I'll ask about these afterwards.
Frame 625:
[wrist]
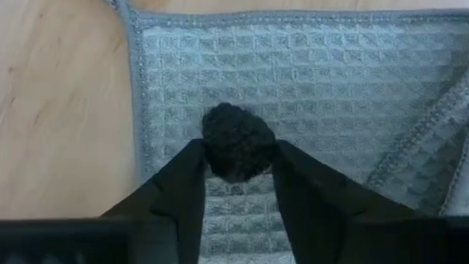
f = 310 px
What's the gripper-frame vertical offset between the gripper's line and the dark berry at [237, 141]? 0.9cm up.
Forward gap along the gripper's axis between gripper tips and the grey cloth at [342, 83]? Roughly 1.5cm.
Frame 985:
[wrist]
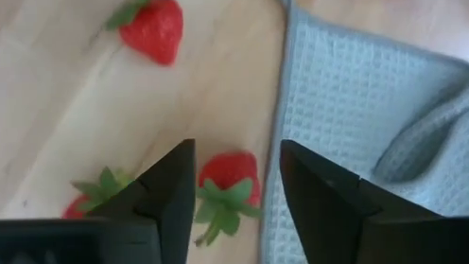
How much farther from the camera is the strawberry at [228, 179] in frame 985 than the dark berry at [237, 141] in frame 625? 6.6cm.
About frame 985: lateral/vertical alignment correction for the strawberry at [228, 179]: 0.5cm to the left / 4.2cm down.
